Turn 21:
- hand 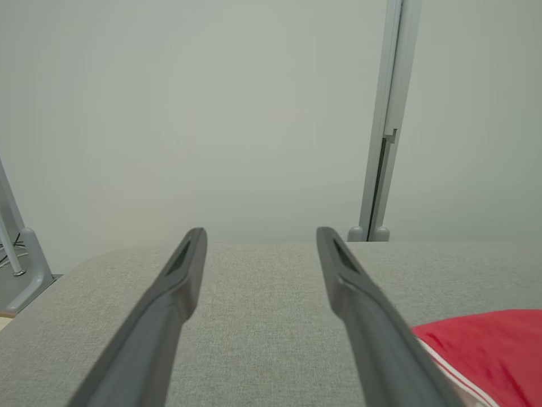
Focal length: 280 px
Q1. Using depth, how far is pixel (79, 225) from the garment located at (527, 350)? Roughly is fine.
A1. 995 mm

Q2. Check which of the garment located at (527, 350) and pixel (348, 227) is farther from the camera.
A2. pixel (348, 227)

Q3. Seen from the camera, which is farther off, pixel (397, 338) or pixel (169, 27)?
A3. pixel (169, 27)

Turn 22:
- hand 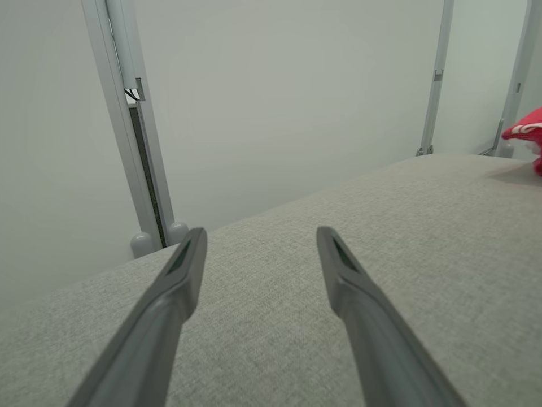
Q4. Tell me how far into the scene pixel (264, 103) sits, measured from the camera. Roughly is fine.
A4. 608 mm

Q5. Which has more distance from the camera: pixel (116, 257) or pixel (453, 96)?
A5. pixel (453, 96)

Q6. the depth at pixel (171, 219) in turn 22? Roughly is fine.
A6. 562 mm

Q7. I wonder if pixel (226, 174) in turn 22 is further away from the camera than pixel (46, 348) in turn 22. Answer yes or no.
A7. yes

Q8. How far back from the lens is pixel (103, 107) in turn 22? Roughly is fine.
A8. 438 mm

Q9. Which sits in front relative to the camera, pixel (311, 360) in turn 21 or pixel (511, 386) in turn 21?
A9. pixel (511, 386) in turn 21

